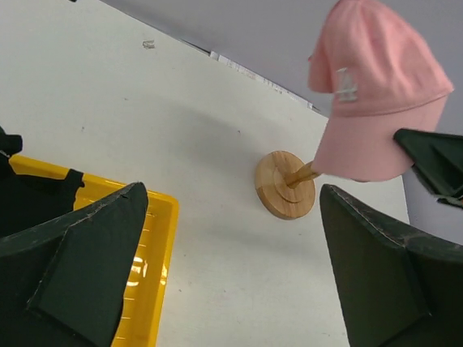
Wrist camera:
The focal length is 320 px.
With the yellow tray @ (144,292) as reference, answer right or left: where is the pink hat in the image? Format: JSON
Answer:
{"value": "right"}
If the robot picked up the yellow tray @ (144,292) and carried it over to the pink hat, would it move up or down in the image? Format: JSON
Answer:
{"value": "up"}
